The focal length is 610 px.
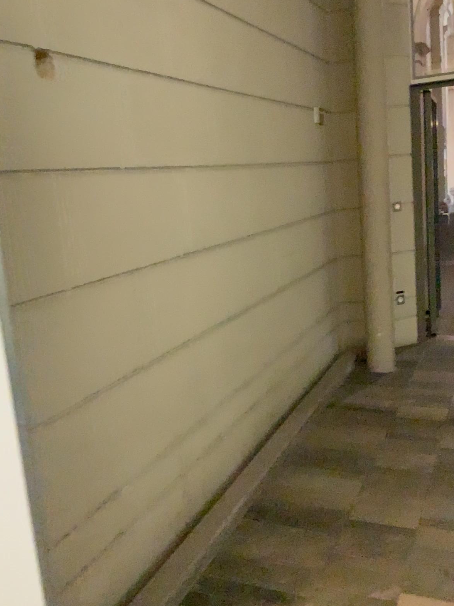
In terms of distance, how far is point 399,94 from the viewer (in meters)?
4.32

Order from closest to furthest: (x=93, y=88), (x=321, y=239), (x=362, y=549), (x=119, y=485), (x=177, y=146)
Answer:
(x=93, y=88)
(x=119, y=485)
(x=362, y=549)
(x=177, y=146)
(x=321, y=239)

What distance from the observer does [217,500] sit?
3.00 m

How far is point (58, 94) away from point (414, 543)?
221 cm

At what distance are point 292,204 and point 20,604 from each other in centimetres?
317

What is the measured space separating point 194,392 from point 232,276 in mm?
703

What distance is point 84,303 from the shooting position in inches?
86.3

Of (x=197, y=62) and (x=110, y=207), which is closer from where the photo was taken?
(x=110, y=207)

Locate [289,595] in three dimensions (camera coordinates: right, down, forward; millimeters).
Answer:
(235, 1093, 2318)

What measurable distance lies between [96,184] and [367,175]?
270 centimetres

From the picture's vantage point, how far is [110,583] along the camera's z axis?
2334 mm

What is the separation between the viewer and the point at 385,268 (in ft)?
15.0

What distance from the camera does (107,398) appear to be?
232 cm

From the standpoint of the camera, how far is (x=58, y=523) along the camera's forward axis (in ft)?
6.87

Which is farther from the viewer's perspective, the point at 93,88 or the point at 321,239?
the point at 321,239

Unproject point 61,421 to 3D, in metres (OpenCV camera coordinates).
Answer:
(-0.56, 0.40, 2.08)

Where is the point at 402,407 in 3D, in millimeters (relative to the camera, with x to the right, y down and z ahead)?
(1133, 671, 3967)

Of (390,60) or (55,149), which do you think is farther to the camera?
(390,60)

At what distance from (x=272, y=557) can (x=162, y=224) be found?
147 centimetres

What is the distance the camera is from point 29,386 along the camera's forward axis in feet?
6.30

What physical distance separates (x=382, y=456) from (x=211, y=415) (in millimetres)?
977

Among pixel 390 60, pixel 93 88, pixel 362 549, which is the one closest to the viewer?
pixel 93 88

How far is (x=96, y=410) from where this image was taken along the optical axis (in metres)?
2.26
